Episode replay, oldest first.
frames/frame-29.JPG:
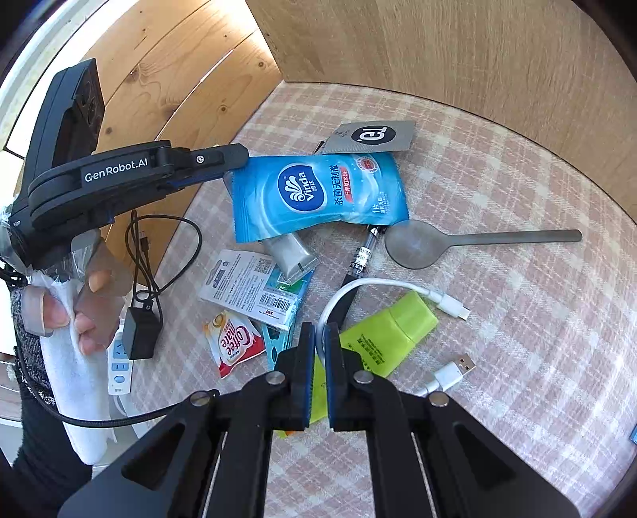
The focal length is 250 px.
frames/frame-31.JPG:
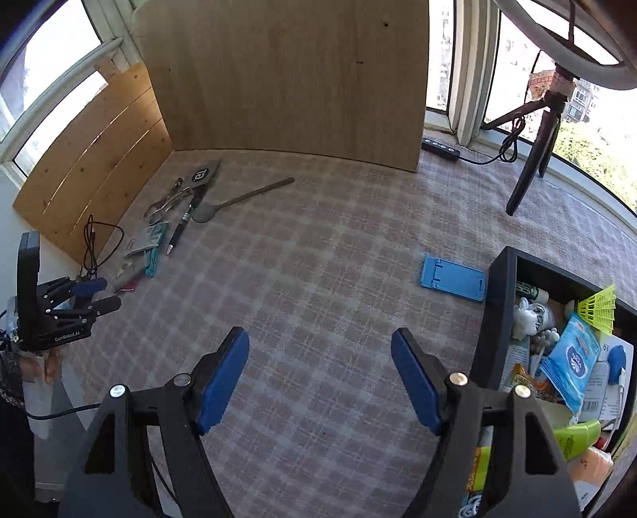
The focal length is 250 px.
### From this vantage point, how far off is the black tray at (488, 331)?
19.6cm

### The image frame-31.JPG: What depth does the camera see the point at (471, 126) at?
30.0cm

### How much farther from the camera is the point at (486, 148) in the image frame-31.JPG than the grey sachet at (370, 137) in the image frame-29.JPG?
16.9cm

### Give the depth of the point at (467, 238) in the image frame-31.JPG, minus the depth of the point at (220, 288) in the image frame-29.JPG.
6.6cm

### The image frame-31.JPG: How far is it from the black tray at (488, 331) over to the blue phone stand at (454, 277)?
7.5cm

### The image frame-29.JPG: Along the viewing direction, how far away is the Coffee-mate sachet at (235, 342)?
19.8cm

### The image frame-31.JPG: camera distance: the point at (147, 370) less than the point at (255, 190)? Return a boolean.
true

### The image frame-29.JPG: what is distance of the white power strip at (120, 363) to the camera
25.3cm

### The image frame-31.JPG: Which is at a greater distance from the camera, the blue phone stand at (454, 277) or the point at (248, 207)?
the point at (248, 207)

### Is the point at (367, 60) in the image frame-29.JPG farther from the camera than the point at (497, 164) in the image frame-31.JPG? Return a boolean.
false

